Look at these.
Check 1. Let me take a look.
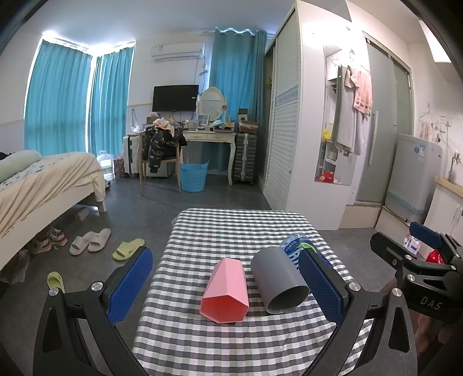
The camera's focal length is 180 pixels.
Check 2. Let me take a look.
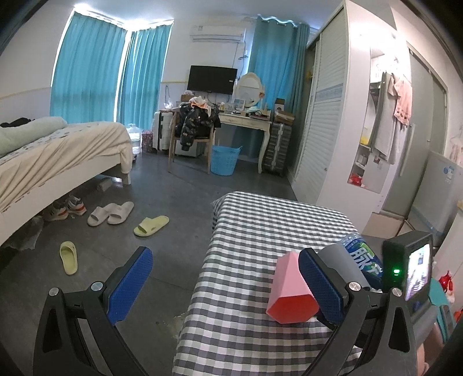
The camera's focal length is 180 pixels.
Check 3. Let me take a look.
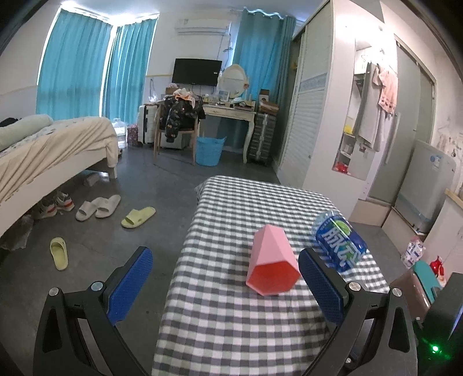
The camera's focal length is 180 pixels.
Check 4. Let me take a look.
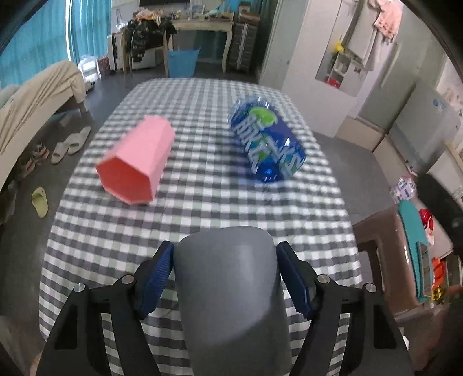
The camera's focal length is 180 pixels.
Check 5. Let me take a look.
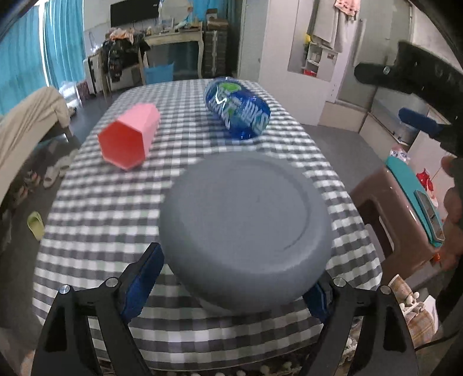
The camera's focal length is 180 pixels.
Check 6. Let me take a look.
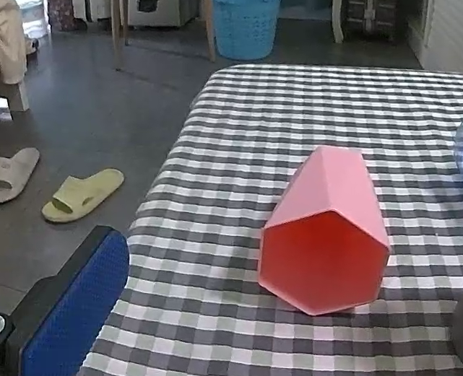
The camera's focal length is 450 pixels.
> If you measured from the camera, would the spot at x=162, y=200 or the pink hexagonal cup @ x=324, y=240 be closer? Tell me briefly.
Going with the pink hexagonal cup @ x=324, y=240.
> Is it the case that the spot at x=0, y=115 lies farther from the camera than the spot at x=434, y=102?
yes
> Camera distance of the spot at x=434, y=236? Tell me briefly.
Estimated at 27.6 centimeters.
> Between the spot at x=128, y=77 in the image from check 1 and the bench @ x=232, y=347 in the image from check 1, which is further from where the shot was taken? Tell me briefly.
Looks like the spot at x=128, y=77 in the image from check 1.
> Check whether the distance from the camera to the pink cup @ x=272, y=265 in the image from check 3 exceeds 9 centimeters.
yes
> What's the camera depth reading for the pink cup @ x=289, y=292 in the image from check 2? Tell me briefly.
The pink cup @ x=289, y=292 in the image from check 2 sits about 17.3 centimeters away.
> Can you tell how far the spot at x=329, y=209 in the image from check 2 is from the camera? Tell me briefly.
Approximately 50.3 centimeters.
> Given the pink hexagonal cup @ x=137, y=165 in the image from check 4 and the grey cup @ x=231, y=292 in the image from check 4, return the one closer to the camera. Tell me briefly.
Should be the grey cup.
